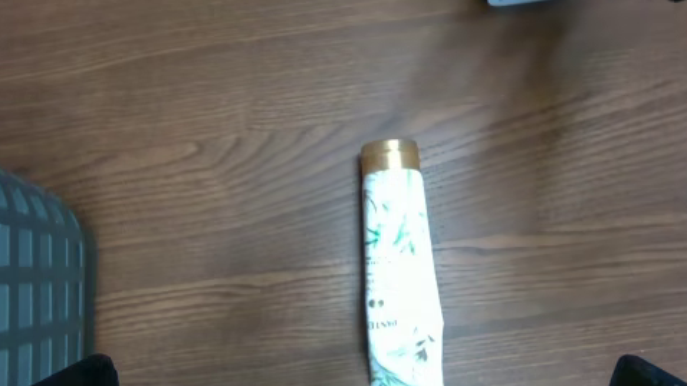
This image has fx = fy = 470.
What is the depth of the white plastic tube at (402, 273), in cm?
36.8
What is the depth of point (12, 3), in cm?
42.3
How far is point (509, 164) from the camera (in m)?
0.415
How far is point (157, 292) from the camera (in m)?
0.394
